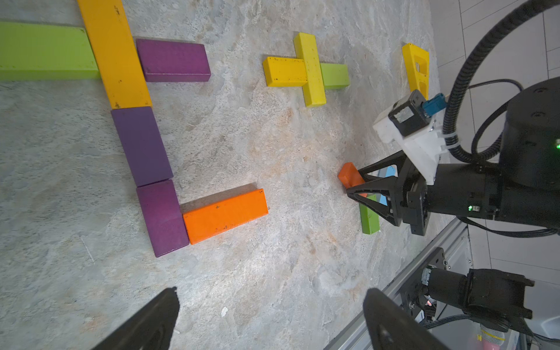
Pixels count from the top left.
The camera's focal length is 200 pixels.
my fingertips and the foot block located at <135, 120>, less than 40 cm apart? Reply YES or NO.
YES
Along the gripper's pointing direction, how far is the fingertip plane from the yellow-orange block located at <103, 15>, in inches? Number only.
5.1
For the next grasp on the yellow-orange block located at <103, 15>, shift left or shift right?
left
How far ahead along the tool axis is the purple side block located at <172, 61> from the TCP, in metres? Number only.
0.142
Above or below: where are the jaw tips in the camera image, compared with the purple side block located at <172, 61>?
below
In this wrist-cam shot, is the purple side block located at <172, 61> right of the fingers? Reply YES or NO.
NO
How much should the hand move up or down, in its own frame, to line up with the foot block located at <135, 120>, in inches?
2.3 up
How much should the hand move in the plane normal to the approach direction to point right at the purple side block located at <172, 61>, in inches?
3.5 to the left, 4.0 up
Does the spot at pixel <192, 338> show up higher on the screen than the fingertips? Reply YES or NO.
NO
